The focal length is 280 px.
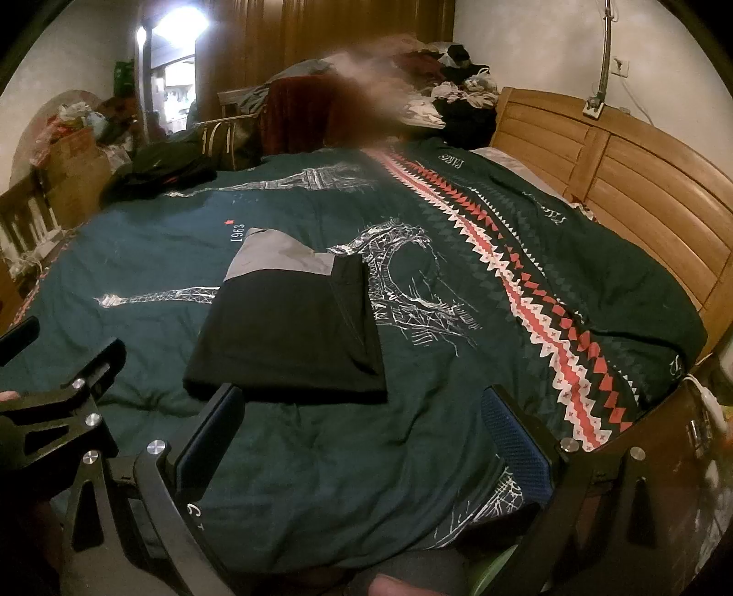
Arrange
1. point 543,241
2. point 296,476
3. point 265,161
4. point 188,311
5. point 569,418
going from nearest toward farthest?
point 296,476 < point 569,418 < point 188,311 < point 543,241 < point 265,161

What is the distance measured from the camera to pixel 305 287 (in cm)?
42.1

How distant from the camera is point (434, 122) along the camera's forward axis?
1181 millimetres

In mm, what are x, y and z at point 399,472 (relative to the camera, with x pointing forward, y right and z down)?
(265, 37, 177)

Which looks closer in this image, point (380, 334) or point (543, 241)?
point (380, 334)

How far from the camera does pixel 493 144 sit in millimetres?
1173

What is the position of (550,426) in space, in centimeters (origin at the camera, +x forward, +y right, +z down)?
(28.7, 24.2, 15.5)

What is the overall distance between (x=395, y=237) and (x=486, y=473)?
1.544 feet

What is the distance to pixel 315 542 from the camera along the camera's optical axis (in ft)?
0.69

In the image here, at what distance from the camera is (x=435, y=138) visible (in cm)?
121.4

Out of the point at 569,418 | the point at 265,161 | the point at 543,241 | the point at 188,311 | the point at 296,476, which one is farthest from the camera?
the point at 265,161

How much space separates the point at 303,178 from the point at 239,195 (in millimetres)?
236

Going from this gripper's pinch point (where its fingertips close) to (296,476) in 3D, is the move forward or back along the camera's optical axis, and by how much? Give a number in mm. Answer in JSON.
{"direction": "forward", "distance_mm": 125}

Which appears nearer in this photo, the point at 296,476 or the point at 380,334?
the point at 296,476

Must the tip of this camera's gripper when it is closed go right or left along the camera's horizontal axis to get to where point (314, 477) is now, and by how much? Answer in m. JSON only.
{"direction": "left", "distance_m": 0.055}

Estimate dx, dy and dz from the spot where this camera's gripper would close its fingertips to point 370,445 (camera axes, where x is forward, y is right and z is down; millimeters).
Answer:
(159, 5, 118)

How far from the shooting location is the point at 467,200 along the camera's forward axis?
711 mm

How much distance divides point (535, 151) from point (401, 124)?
2.407 feet

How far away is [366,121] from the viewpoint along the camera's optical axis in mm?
1282

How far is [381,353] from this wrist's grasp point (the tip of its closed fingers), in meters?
0.25

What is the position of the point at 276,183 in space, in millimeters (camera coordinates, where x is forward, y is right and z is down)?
(864, -303, -420)

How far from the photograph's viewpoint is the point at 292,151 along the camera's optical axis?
131.9cm

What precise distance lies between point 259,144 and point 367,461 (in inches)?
48.47

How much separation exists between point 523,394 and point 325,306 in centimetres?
30.2

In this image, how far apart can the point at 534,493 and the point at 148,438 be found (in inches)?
15.47

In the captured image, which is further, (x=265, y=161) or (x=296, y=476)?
(x=265, y=161)

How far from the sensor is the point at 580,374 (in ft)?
1.04
